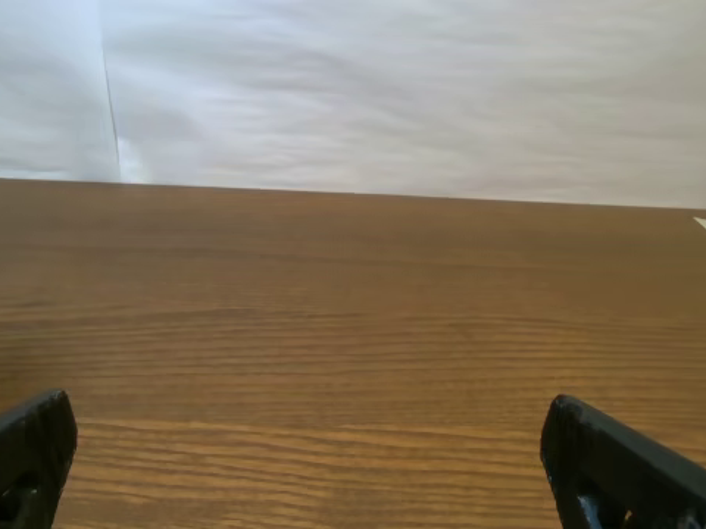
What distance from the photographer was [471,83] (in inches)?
23.18

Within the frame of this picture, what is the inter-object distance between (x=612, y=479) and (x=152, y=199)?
58.5 centimetres

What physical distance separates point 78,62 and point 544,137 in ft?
1.875

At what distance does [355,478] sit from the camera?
11.14 inches

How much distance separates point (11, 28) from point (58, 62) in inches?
2.20

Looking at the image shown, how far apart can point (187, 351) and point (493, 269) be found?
31.9 cm

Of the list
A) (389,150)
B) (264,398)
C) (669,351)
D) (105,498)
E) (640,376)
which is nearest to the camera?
(105,498)

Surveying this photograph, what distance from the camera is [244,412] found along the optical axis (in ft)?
1.030

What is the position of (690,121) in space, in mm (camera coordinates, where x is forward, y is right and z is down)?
(647, 421, -180)

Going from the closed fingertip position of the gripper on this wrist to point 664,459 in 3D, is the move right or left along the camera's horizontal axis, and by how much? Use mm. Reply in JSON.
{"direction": "right", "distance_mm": 56}

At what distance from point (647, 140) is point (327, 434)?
1.926 feet

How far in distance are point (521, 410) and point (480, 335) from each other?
82mm

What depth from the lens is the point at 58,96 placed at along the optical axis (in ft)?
1.778

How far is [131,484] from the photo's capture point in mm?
259

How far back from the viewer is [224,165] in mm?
609

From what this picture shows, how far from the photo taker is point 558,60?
1.924ft

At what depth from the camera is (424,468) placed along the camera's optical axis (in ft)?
0.970

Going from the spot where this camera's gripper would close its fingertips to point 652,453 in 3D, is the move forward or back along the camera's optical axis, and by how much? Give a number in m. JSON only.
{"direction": "back", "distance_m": 0.021}

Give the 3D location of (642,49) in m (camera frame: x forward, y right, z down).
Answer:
(0.592, 0.332, -0.249)

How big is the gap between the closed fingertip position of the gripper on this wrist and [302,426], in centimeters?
22.6

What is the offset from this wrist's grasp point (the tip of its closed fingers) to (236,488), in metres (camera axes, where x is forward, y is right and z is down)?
(0.168, -0.057, 0.096)

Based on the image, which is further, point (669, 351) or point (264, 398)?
point (669, 351)

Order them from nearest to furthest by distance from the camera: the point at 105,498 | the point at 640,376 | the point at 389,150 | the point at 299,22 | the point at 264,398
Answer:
1. the point at 105,498
2. the point at 264,398
3. the point at 640,376
4. the point at 299,22
5. the point at 389,150

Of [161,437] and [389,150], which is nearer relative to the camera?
[161,437]

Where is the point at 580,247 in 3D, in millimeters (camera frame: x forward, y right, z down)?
(579, 258, -19)

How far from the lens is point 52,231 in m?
0.486

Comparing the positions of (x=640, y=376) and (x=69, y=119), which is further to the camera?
(x=69, y=119)
